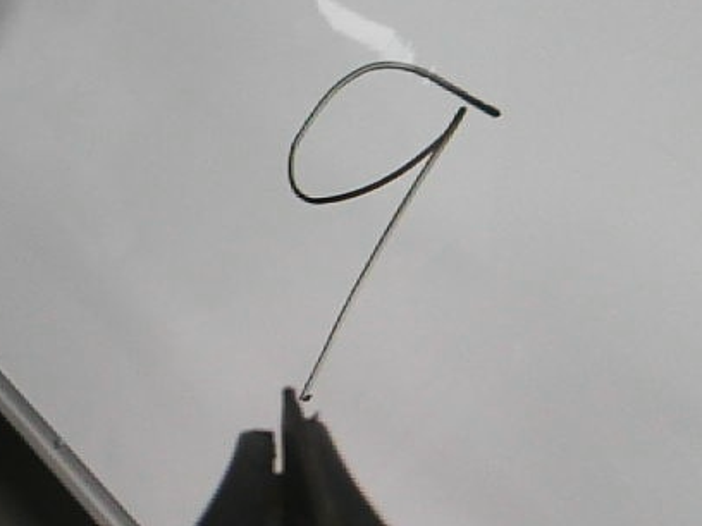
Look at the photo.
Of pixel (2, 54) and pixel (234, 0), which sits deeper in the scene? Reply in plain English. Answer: That's pixel (2, 54).
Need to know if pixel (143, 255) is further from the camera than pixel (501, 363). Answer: Yes.
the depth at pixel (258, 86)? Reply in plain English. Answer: Roughly 445 mm from the viewpoint.
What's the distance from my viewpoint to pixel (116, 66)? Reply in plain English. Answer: That's 484 mm.
